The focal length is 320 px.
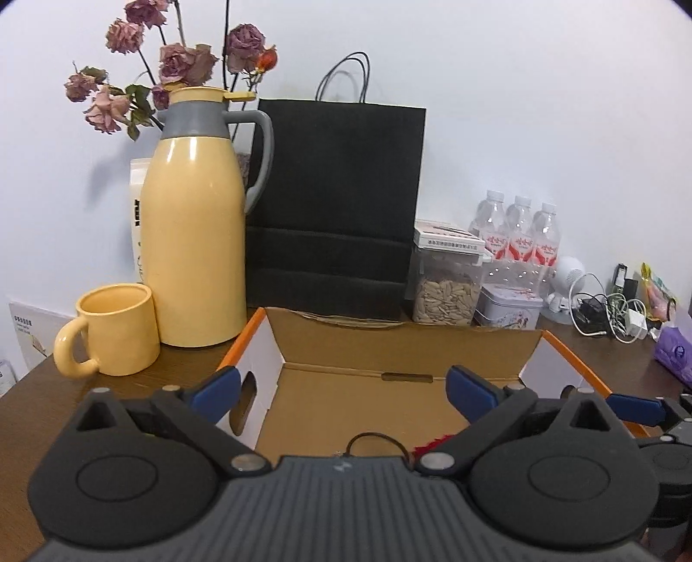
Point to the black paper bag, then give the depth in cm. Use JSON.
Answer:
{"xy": [337, 208], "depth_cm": 45.8}

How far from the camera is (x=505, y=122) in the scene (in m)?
0.495

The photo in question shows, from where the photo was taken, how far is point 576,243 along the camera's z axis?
22.17 inches

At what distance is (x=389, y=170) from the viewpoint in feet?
1.419

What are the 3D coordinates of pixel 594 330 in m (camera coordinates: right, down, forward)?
(0.512, 0.086, 0.511)

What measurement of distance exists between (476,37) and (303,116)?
38.8cm

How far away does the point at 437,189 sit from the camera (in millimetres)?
547

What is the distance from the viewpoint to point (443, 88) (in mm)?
483

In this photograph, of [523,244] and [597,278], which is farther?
[597,278]

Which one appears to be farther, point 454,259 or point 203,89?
point 454,259

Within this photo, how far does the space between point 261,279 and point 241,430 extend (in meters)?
0.306

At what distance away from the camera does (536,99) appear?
47.2cm

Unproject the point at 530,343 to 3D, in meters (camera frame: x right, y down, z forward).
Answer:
(0.220, 0.064, 0.332)

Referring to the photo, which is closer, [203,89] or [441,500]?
[441,500]

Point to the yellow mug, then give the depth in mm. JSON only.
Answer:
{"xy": [115, 331], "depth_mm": 268}

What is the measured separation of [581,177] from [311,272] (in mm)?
590

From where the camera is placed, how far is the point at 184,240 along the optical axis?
1.057 feet

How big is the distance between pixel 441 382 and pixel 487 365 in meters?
0.059

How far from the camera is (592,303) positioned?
54.6 cm
